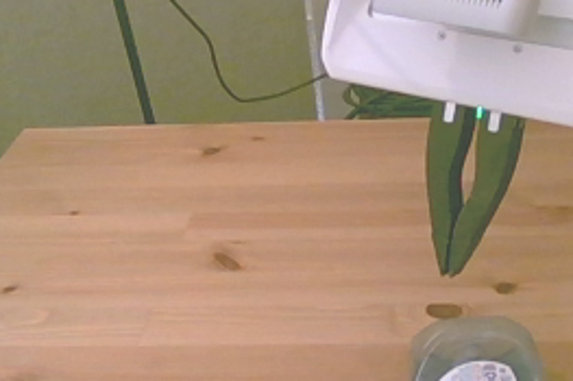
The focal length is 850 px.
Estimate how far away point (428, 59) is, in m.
0.47
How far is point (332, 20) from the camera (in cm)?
49.7
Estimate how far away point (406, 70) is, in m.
0.48
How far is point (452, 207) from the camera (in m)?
0.48
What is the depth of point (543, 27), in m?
0.45
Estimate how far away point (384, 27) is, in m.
0.48
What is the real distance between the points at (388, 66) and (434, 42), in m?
0.03
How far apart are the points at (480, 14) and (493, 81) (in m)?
0.04
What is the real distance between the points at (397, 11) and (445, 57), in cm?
4.0
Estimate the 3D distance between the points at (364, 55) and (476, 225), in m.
0.12
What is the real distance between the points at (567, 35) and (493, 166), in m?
0.08
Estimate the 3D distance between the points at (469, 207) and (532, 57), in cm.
9.0
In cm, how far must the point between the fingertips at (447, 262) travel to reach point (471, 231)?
2.5
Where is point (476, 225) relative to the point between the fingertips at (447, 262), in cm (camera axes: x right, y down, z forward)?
1.6, -2.2, -0.9
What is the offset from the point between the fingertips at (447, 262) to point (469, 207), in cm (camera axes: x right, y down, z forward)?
1.1, -3.2, -2.1
